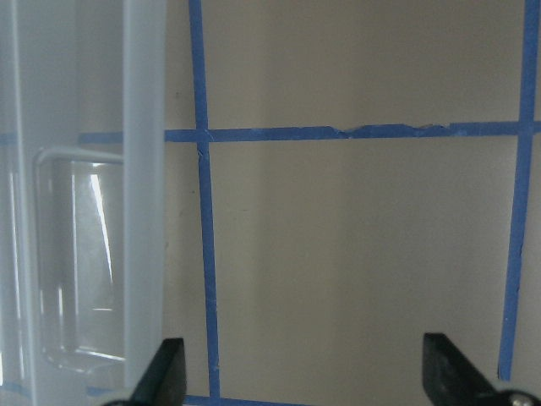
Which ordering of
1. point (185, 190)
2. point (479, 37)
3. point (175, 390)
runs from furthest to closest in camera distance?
point (185, 190) → point (479, 37) → point (175, 390)

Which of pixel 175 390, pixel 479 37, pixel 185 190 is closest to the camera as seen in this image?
pixel 175 390

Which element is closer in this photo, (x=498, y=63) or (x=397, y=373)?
(x=498, y=63)

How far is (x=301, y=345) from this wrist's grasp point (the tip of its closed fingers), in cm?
18.7

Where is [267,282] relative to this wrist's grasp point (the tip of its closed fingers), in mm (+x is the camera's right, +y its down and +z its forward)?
(-16, 9, 170)

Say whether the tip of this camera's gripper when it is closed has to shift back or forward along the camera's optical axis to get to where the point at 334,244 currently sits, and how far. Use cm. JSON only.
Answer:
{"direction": "forward", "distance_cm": 15.5}

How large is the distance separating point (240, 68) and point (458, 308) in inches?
9.96

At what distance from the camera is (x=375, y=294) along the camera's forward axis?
1.043ft

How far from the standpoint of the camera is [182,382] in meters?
0.14

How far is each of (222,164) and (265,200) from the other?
4.5 centimetres

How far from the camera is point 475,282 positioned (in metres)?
0.30

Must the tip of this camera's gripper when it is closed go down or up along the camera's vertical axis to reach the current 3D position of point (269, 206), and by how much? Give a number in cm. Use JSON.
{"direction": "up", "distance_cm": 5.5}

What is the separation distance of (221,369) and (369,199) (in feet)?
0.66

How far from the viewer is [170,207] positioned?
33.1 cm

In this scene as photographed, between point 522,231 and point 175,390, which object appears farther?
point 522,231

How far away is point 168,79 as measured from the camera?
1.024ft

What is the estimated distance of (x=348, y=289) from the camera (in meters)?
0.32

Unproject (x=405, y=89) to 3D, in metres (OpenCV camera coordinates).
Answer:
(0.097, -0.083, 0.287)

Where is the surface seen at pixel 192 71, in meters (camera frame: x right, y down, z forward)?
(-0.063, -0.103, 0.308)

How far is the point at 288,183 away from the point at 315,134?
44 mm

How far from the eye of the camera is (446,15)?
274 millimetres

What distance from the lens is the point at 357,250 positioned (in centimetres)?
31.4

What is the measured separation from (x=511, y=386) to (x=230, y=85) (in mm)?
329

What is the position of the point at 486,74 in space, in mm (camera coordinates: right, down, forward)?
(151, -91, 277)

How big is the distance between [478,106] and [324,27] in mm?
125

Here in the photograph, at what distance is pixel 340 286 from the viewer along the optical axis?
321 mm
